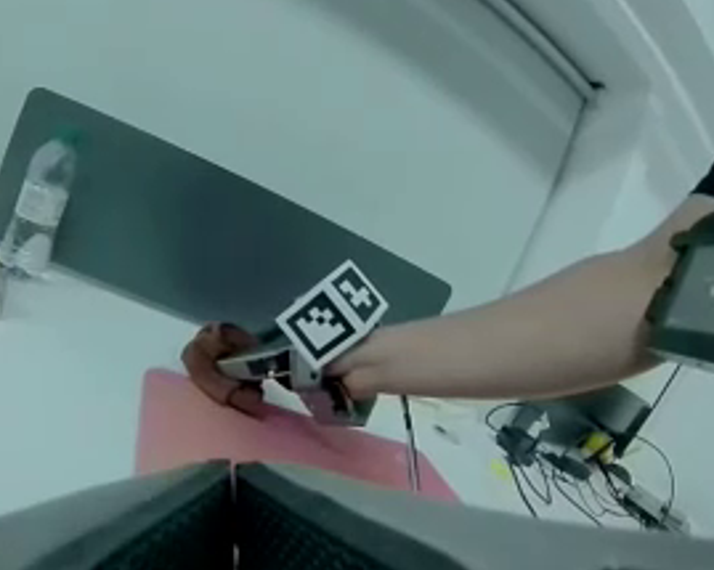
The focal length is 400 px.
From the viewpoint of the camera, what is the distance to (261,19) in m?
0.759

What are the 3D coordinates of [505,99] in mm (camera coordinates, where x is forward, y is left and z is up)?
(1087, -434, 508)

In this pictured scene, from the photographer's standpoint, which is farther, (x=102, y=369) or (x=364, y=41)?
(x=364, y=41)

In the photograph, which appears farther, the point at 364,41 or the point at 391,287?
the point at 364,41

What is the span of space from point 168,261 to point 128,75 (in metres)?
0.455

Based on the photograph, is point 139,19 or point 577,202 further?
point 577,202

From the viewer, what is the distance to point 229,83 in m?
0.769

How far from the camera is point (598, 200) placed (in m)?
1.124

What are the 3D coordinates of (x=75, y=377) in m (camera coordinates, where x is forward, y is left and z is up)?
(0.318, 0.266, -0.095)

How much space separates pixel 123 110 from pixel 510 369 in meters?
0.818

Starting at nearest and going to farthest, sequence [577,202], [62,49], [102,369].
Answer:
1. [102,369]
2. [62,49]
3. [577,202]

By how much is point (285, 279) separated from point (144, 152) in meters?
0.299

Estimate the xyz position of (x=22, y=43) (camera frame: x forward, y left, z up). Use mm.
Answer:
(549, 651, 513)

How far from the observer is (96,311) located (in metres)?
0.460

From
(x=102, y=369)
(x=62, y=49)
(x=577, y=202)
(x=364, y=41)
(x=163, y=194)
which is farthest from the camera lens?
(x=577, y=202)

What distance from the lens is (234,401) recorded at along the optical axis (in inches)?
17.26

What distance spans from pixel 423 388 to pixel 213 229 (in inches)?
15.17

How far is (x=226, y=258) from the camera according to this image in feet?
1.956

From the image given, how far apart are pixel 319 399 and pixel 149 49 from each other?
76.7 cm

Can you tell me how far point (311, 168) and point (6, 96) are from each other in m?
0.698

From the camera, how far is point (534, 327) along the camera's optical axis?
13.30 inches

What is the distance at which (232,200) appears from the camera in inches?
22.47

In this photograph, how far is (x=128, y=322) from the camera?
489 millimetres
